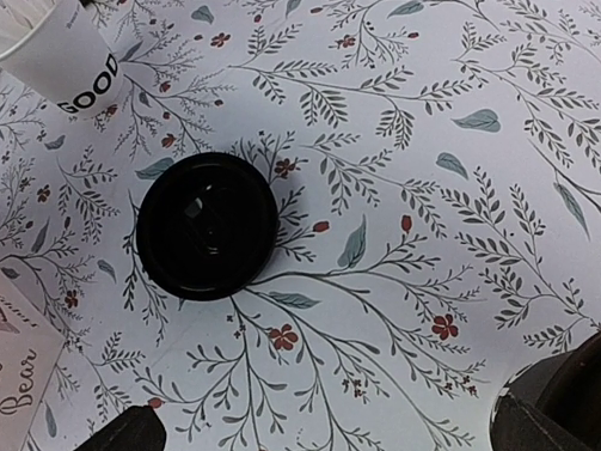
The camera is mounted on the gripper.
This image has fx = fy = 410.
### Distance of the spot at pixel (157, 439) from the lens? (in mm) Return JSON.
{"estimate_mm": 99}

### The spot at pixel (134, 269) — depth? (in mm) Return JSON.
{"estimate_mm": 260}

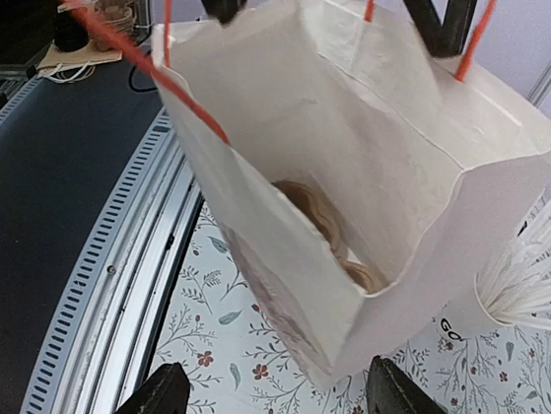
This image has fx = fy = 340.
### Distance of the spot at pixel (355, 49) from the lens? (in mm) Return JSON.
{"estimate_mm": 199}

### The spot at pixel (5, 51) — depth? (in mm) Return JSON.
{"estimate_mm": 1904}

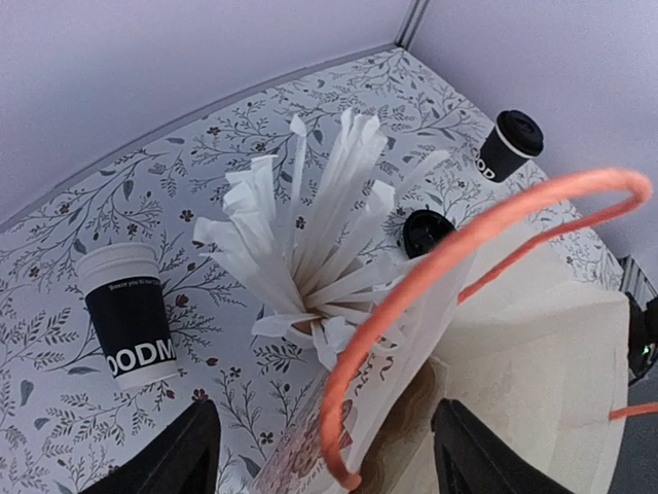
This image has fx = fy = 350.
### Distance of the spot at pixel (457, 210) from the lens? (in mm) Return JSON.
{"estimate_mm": 506}

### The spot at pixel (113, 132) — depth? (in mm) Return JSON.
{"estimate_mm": 404}

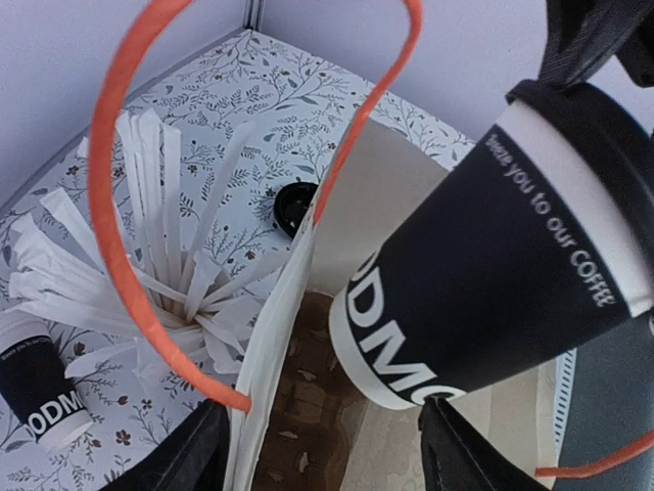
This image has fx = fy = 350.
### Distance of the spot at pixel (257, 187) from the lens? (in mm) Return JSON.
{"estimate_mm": 455}

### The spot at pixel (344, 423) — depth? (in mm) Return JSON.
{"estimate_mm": 306}

